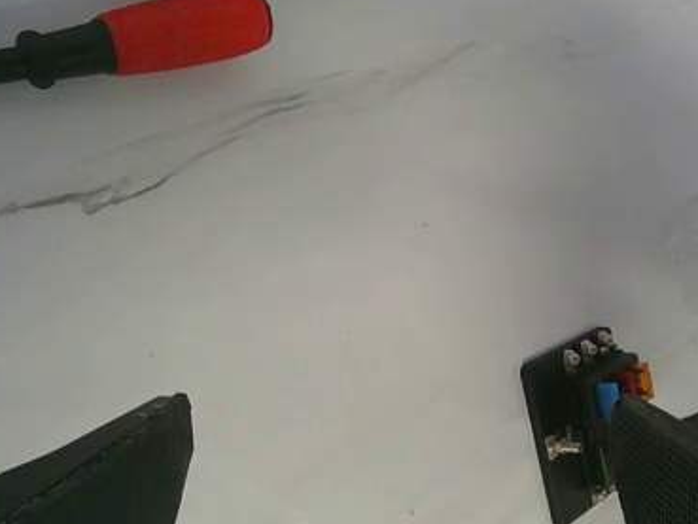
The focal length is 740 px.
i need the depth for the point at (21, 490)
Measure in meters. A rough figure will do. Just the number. 0.10
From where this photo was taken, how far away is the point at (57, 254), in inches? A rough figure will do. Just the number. 9
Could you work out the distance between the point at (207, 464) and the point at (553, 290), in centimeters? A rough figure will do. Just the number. 20
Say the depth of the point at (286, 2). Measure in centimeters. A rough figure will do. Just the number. 29
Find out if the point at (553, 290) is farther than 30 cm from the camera yes
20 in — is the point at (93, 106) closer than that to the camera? yes
